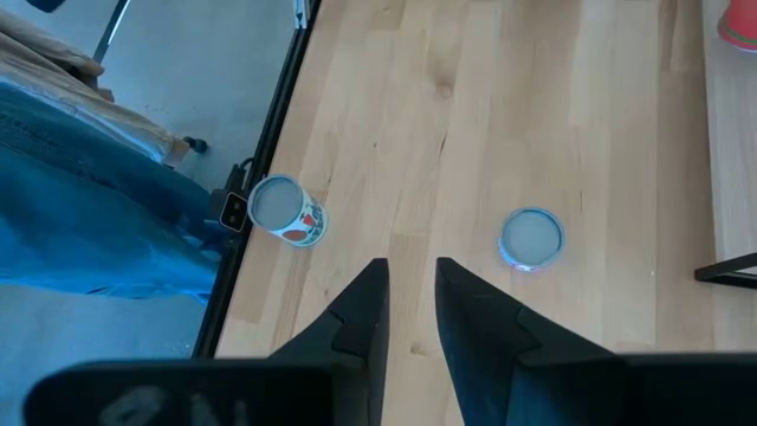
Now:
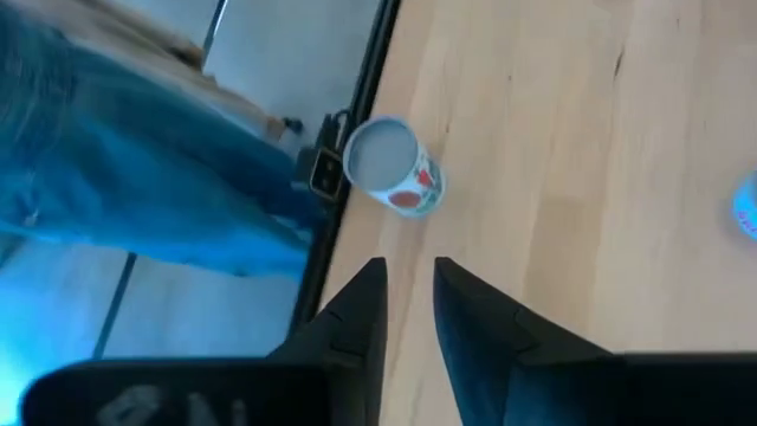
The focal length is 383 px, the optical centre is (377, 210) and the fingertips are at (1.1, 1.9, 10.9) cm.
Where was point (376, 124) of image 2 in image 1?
[274, 180]
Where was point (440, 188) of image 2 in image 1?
[322, 226]
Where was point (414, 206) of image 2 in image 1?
[302, 239]
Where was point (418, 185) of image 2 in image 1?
[304, 225]
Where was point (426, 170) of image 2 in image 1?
[310, 214]
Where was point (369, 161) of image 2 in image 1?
[267, 208]
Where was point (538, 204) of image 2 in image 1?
[389, 240]
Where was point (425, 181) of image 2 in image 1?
[309, 222]
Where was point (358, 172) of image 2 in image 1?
[259, 215]
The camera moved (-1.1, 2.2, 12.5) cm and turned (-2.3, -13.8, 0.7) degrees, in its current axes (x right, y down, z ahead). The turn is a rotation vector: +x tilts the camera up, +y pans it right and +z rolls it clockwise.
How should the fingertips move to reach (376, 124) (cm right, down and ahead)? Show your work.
In image 1: (274, 180)
Lens distortion: small
With the camera's turn undone = (274, 180) rotated by (2.3, 13.8, -0.7) degrees = (368, 166)
Disparity in y = 166 − 124 = 42 px
Pixels from centre = 166 − 210 = -44 px
Depth = (focal length × move down − pixels from centre × move ahead) / disparity = (383 × 2.2 − (-44) × 12.5) / 42 = (842.6 − (-550)) / 42 = 1392.6 / 42 = 33.2 cm
Right of the camera = (x − centre x) × depth / focal length = (376 − 377) × 33.2 / 383 = -0.1 cm
Down from the camera = (y − centre y) × depth / focal length = (124 − 210) × 33.2 / 383 = -7.5 cm
From the fingertips = (right, down, depth) − fingertips = (-0.1, -7.5, 33.2) − (1.1, 1.9, 10.9) = (-1.2, -9.4, 22.3) cm
If I closed now, would that point be between the fingertips? no
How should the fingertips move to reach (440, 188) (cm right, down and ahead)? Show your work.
In image 1: (322, 226)
Lens distortion: small
With the camera's turn undone = (322, 226) rotated by (2.3, 13.8, -0.7) degrees = (415, 211)
Disparity in x = 415 − 440 = -25 px
Pixels from centre = 415 − 377 = 38 px
Depth = (focal length × move right − pixels from centre × move ahead) / disparity = (383 × (-1.1) − 38 × 12.5) / (-25) = (-421.3 − 475) / (-25) = -896.3 / (-25) = 35.9 cm
Right of the camera = (x − centre x) × depth / focal length = (440 − 377) × 35.9 / 383 = 5.9 cm
Down from the camera = (y − centre y) × depth / focal length = (188 − 210) × 35.9 / 383 = -2.1 cm
From the fingertips = (right, down, depth) − fingertips = (5.9, -2.1, 35.9) − (1.1, 1.9, 10.9) = (4.8, -4.0, 25.0) cm
If I closed now, would that point be between the fingertips? no
